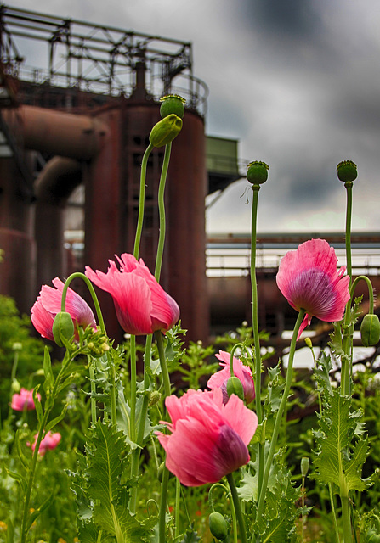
The depth of the hairy flower stem at (132, 337) is 927 millimeters.
In this image, the depth of the long green stem at (256, 335) is roughly 884 millimeters.
A string stretched from the hairy flower stem at (132, 337) to the pink poppy flower at (207, 436) would measure 202 millimeters.
Along the camera's viewing axis, the pink poppy flower at (207, 436) is 752 millimeters out.
The vector from the green leaf at (110, 486) to the long green stem at (256, 335) has a length of 204 millimeters.
Of the green leaf at (110, 486) and the spot at pixel (212, 413), the one sitting further away is the green leaf at (110, 486).
